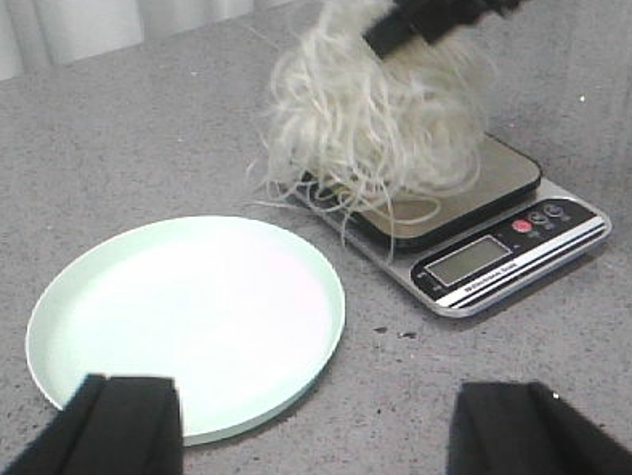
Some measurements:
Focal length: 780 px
* **estimated depth of the surface at (318,355):** 0.437 m
* **estimated depth of the surface at (483,286):** 0.466 m
* **estimated depth of the surface at (398,315):** 0.478 m
* **estimated depth of the surface at (28,427):** 0.423 m
* **estimated depth of the surface at (44,305):** 0.466 m
* **estimated depth of the surface at (459,451):** 0.108 m
* **direct distance the surface at (413,249)–the surface at (28,427):** 0.243 m
* **estimated depth of the surface at (413,249):** 0.487 m
